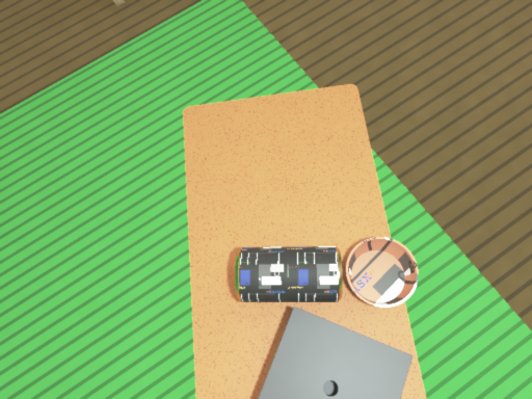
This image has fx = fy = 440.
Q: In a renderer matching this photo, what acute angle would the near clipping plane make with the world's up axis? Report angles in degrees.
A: 69
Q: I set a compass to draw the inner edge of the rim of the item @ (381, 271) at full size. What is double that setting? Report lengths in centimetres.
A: 8
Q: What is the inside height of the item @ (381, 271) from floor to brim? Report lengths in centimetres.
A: 3
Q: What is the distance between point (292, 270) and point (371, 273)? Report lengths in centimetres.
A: 12
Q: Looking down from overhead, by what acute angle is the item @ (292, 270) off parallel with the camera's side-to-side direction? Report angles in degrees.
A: 1
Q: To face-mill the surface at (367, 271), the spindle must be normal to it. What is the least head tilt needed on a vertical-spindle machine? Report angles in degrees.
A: 0
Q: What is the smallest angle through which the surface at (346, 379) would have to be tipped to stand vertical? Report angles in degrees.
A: 90
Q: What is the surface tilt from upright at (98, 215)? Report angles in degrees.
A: 90
